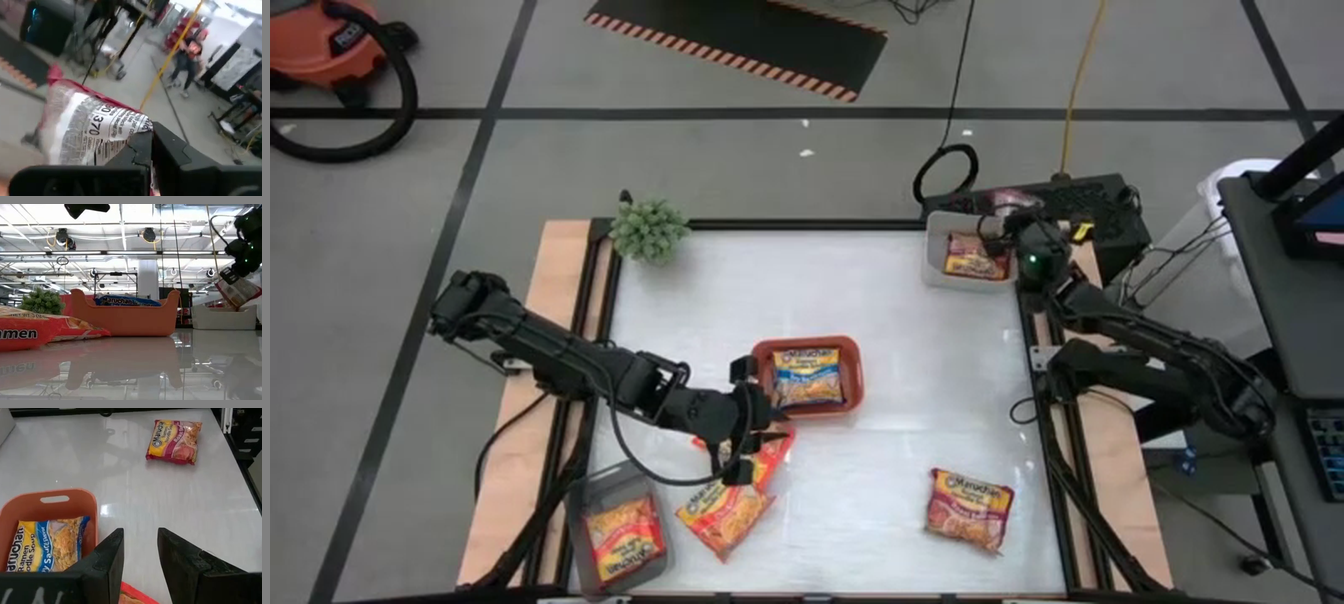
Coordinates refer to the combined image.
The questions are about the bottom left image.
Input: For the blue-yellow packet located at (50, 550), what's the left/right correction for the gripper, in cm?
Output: 11.1 cm to the left
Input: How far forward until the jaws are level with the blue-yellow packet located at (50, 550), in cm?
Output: 10.5 cm
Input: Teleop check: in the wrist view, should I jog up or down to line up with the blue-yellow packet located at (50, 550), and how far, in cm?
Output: 7.9 cm down
